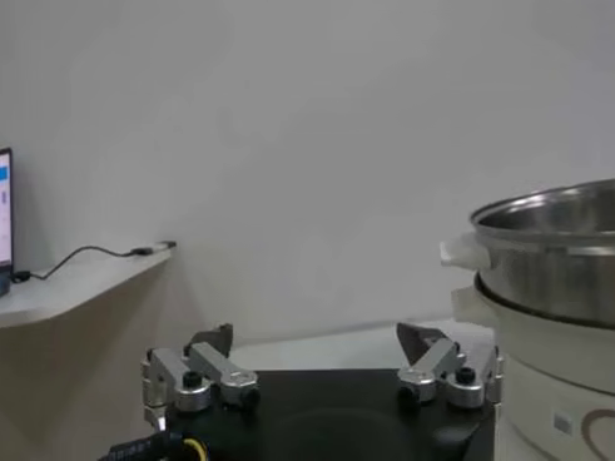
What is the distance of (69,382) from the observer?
849mm

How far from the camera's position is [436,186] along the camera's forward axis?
720 mm

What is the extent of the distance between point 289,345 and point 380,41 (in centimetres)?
54.8

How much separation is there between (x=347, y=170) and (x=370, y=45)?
0.693 feet

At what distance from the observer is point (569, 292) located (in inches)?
12.62

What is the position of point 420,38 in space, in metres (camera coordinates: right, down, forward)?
(0.186, -0.317, 0.686)

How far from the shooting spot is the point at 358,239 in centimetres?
74.8

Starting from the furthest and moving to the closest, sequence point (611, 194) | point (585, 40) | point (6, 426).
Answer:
1. point (6, 426)
2. point (585, 40)
3. point (611, 194)

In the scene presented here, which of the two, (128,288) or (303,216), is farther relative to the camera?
(128,288)

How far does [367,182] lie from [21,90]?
26.87 inches

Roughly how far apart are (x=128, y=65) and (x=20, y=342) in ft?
2.03

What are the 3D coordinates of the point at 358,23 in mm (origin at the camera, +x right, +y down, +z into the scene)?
(85, -347, 692)

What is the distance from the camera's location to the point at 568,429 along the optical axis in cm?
34.3

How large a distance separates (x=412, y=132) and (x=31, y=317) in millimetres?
615

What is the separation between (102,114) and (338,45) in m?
0.45

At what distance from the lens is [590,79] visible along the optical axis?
2.189ft

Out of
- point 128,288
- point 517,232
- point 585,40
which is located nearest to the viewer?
point 517,232

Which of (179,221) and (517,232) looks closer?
(517,232)

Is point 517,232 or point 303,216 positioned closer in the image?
point 517,232

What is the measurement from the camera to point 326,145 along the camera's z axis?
728mm

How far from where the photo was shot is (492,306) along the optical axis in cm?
40.0

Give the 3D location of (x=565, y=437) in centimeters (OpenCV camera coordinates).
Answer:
(21.5, 17.3, 34.5)

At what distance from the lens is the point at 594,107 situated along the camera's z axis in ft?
2.21
